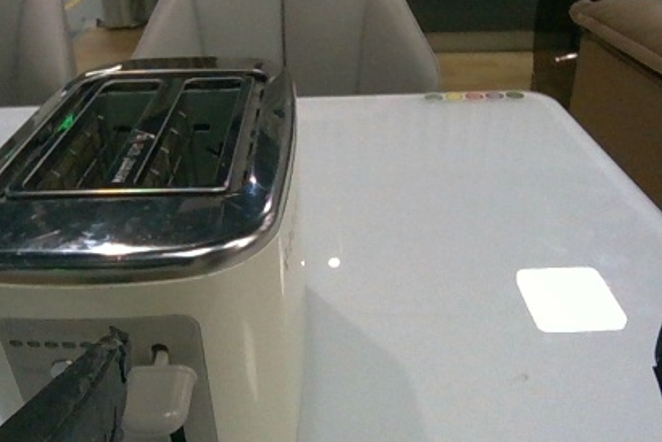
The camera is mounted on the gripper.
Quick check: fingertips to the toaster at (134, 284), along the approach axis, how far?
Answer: About 0.120 metres, forward only.
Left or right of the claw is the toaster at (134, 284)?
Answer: My answer: left.
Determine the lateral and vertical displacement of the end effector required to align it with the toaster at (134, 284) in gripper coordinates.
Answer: It's 0.077 metres to the left and 0.083 metres down.
